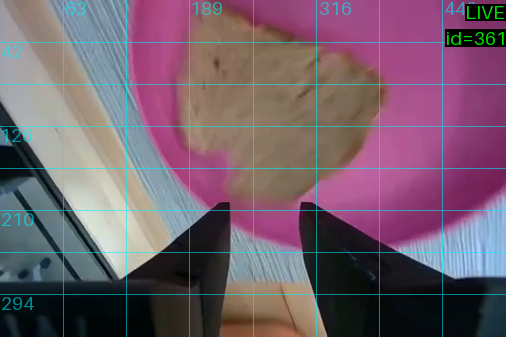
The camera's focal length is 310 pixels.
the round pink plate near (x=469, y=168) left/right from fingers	10.3 cm to the right
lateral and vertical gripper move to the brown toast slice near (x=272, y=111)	0.6 cm to the right; 2.6 cm up
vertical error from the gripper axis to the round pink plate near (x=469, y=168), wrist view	0.3 cm up
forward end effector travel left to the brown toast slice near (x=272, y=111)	7.6 cm
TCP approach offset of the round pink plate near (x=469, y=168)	4.6 cm
